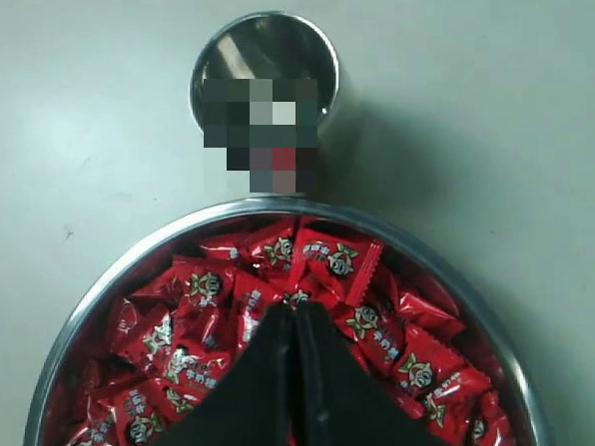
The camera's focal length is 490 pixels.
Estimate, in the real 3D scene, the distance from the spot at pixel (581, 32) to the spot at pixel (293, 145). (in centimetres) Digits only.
17.0
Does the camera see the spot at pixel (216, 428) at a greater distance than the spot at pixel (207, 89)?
No.
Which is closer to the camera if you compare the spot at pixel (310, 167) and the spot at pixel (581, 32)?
spot at pixel (310, 167)
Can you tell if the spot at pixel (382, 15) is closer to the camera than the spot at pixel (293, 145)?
No.
